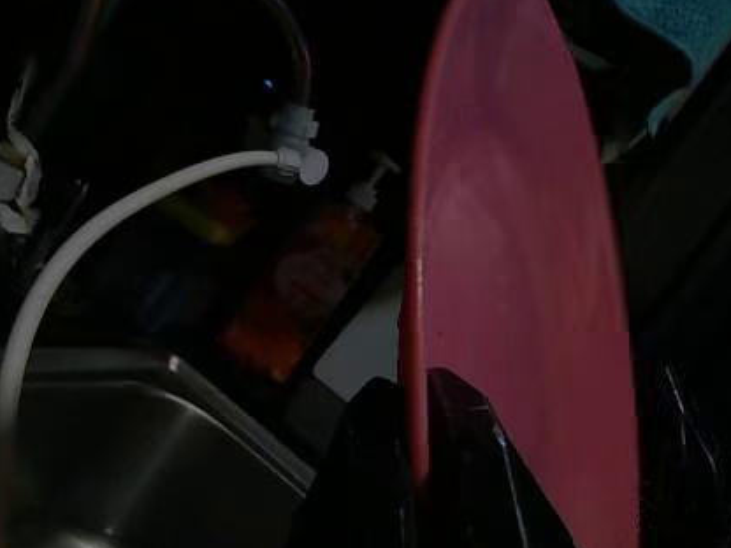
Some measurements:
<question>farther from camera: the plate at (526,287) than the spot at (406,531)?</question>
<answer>yes</answer>
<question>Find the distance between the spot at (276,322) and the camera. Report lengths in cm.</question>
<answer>70.1 centimetres</answer>
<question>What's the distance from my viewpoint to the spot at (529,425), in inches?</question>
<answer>7.5 inches</answer>
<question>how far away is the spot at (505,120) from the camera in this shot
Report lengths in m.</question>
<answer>0.181 metres</answer>
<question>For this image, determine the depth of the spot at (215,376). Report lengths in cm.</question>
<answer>64.1 centimetres</answer>
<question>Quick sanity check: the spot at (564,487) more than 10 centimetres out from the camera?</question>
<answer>yes</answer>
